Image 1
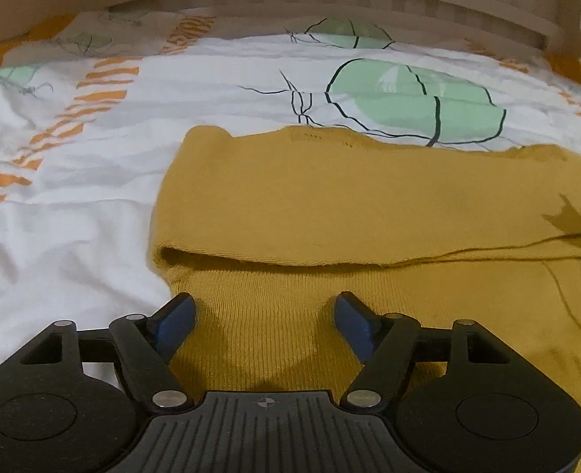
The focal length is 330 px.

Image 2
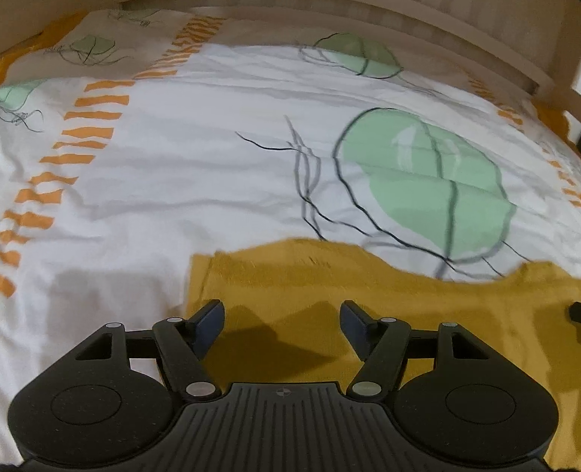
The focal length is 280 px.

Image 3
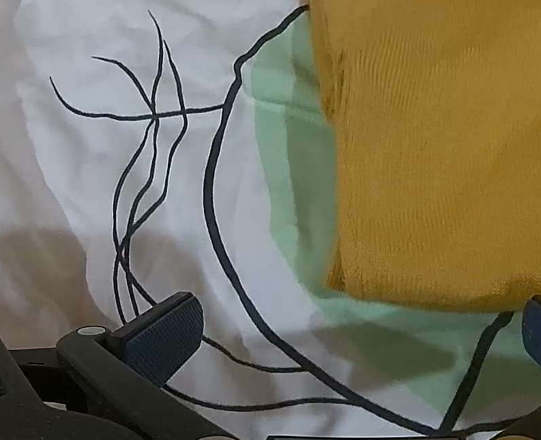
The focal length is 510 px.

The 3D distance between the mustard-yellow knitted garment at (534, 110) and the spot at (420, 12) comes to 62mm.
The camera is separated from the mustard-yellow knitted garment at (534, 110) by 159mm.
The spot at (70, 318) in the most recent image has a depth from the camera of 190mm.
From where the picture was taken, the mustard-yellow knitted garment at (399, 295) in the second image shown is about 183mm away.
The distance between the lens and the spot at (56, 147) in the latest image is 230mm.
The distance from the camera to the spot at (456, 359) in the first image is 74mm.
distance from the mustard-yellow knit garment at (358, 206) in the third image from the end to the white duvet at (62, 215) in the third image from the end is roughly 179mm
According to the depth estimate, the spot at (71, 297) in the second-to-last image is 144mm from the camera.
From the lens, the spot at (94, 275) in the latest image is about 200mm away.
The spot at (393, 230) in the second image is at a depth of 237mm.
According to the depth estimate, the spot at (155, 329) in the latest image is 116mm from the camera.
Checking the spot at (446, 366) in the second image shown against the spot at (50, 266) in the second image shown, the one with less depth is the spot at (446, 366) in the second image shown.
